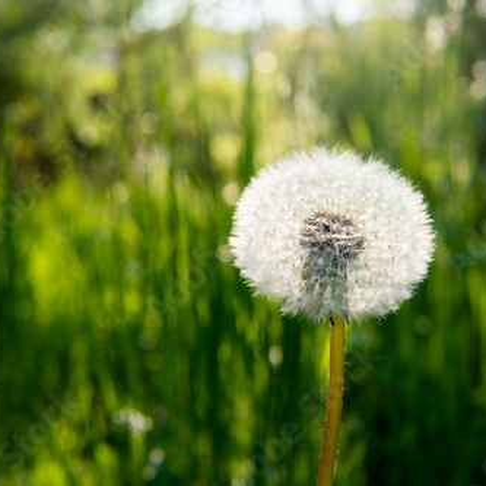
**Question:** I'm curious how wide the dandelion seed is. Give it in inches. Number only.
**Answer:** 1.9

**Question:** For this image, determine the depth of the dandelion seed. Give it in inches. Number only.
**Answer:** 8.2

